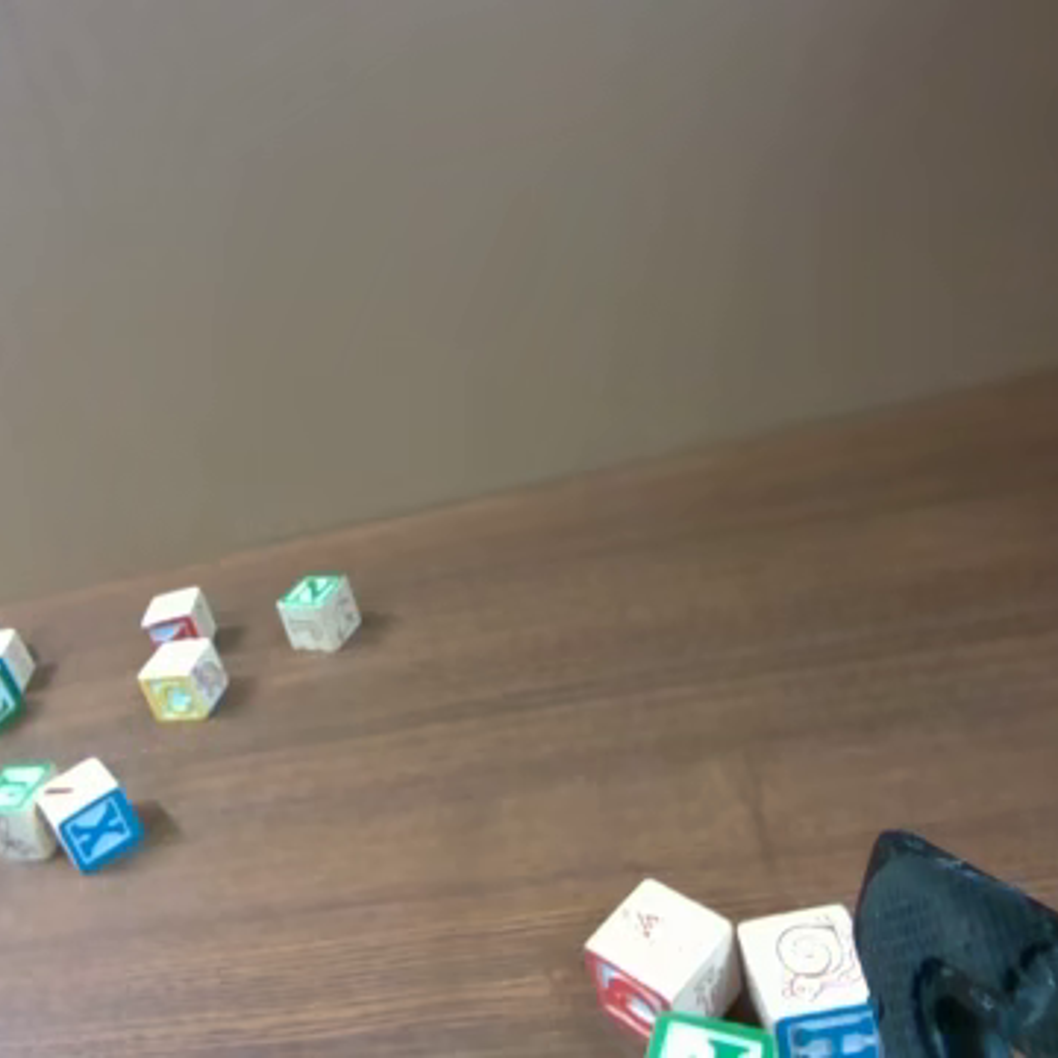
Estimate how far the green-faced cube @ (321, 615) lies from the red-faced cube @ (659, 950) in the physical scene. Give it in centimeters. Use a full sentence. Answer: The direct distance between the red-faced cube @ (659, 950) and the green-faced cube @ (321, 615) works out to 27 cm.
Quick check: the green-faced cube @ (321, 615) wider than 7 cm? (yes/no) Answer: no
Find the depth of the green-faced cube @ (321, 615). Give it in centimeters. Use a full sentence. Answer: Measured from the camera, the green-faced cube @ (321, 615) is 50 cm away.
